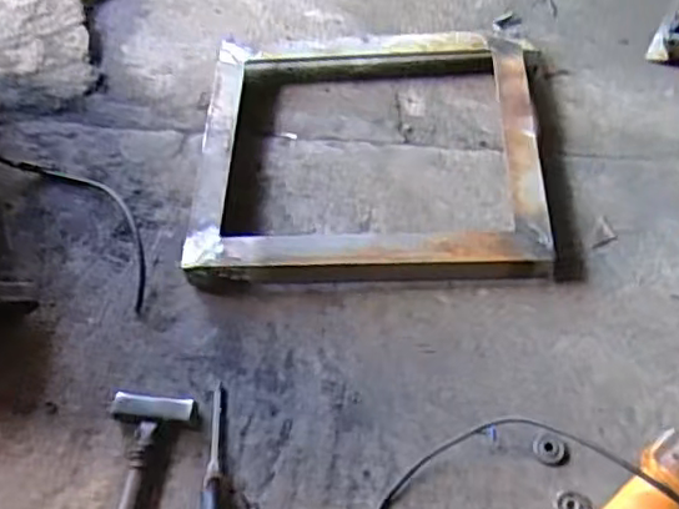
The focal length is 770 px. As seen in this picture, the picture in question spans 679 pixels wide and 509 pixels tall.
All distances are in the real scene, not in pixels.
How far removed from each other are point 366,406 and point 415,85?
472mm

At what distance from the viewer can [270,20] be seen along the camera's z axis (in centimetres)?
113.9

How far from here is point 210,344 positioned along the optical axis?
2.722 ft

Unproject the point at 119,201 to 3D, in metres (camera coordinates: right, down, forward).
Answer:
(-0.263, -0.063, 0.932)

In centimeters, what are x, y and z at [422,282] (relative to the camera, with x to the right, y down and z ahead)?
(9.2, 3.1, 84.8)

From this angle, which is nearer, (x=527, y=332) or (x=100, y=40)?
(x=527, y=332)

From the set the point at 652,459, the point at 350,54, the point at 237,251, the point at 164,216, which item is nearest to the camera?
the point at 652,459

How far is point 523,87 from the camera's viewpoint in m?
0.959

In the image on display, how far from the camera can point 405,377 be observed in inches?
31.09

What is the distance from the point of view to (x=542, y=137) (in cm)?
97.4

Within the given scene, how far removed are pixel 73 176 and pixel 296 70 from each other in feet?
1.081

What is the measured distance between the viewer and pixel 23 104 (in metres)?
1.070

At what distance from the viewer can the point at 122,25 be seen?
116.4cm

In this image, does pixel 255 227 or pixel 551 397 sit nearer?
pixel 551 397

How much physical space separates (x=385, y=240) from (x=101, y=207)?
1.174ft

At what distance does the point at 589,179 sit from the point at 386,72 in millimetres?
321

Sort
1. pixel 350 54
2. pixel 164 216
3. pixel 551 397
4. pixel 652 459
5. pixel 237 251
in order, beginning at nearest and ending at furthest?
pixel 652 459 → pixel 551 397 → pixel 237 251 → pixel 164 216 → pixel 350 54

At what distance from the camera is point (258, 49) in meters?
1.054

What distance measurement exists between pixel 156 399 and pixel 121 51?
0.585 meters

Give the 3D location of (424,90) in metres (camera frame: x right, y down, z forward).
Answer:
(0.115, -0.221, 1.037)

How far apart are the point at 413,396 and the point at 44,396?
38.0 centimetres

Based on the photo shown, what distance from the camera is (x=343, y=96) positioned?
3.390 feet
